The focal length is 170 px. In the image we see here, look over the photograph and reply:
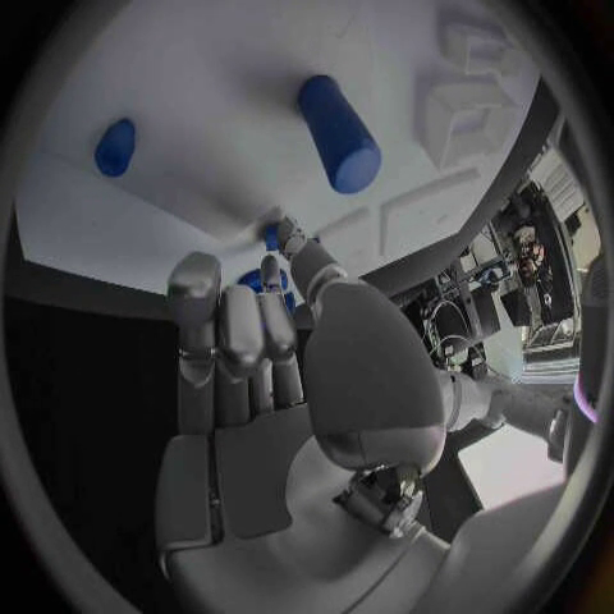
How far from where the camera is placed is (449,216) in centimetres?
16.4

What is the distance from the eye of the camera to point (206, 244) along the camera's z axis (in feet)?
0.398

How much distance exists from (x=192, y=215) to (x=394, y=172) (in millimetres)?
146

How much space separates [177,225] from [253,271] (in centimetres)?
9.4

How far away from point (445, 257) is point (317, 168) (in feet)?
1.589

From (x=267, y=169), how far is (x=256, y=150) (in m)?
0.013

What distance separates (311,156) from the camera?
8.5cm

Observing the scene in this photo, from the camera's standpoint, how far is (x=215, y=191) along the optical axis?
0.278 ft

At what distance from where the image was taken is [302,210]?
4.90 inches

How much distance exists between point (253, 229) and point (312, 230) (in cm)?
5.4

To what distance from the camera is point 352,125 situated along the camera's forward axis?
3.7 cm

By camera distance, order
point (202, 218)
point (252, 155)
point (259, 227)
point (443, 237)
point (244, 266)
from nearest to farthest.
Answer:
point (252, 155) → point (202, 218) → point (259, 227) → point (244, 266) → point (443, 237)

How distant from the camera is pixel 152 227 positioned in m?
0.084

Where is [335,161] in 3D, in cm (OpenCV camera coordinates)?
(0.9, -3.1, 3.9)

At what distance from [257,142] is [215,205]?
0.141 feet

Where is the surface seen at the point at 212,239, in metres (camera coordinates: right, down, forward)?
(-0.069, -0.041, 0.120)

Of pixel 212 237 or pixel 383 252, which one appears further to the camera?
pixel 383 252

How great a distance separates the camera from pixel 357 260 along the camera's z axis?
0.731 ft

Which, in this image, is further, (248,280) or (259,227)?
(248,280)

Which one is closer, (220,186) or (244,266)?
(220,186)

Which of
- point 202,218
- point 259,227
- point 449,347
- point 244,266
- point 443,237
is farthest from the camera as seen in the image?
point 449,347

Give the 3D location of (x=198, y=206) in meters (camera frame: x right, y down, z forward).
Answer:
(-0.064, -0.049, 0.089)

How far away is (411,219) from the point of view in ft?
0.514
